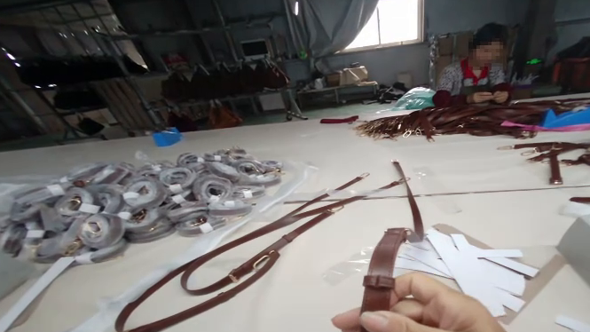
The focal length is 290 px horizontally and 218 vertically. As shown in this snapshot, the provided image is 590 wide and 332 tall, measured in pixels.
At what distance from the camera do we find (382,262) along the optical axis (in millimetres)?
205

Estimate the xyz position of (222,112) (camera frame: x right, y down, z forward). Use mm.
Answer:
(-897, -884, 4159)

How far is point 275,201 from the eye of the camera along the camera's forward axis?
799mm

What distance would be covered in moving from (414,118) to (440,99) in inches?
24.17

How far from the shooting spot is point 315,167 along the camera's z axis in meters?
1.023

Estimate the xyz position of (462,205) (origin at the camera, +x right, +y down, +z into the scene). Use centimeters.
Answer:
(39.5, 11.9, 61.2)

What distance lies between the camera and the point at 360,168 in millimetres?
956

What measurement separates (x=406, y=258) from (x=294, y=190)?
457mm

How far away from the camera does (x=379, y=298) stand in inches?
7.08

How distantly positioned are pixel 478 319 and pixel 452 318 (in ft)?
0.050

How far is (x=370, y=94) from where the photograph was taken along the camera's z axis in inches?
239.77

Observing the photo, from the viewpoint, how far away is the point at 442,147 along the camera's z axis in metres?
1.045

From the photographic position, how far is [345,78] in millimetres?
5768

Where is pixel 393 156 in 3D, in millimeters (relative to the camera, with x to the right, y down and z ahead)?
(361, -45, 1026)

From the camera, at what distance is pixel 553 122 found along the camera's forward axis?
1.011 metres

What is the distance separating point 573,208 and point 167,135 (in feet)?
6.749
